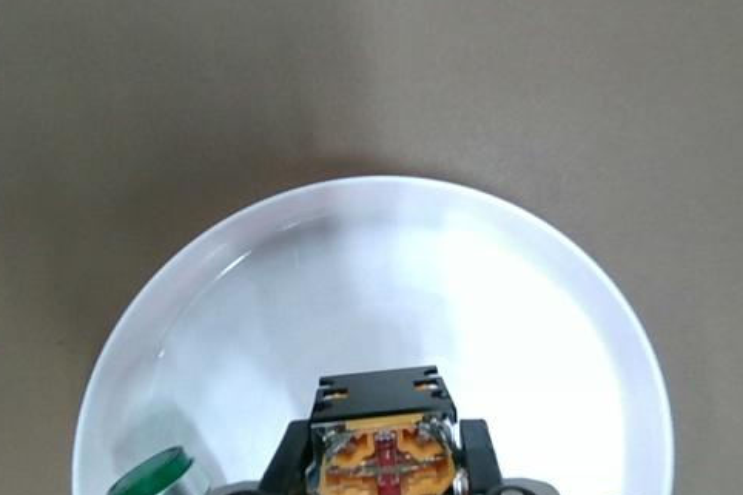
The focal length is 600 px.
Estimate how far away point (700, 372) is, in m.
0.21
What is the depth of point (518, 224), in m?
0.19
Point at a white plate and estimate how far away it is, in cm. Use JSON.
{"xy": [359, 273], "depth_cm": 18.9}
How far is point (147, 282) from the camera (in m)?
0.19
